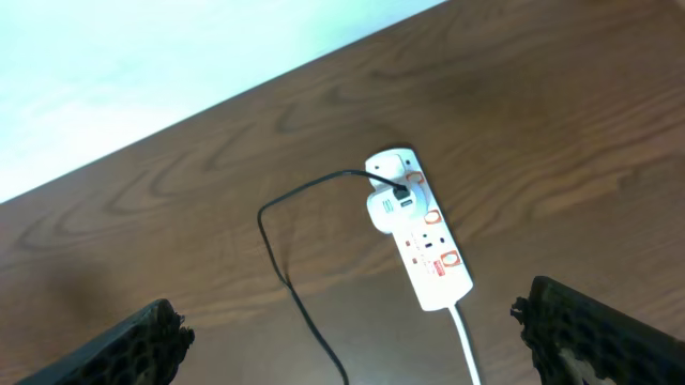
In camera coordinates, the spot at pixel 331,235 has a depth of 48 cm.
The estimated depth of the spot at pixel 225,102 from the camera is 59 cm.
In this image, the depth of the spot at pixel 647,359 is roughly 6 cm.
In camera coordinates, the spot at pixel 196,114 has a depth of 60 cm.
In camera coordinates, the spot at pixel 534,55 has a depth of 49 cm.
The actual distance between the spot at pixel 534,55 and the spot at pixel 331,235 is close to 38 cm.
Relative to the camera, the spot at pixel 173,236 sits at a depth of 54 cm.
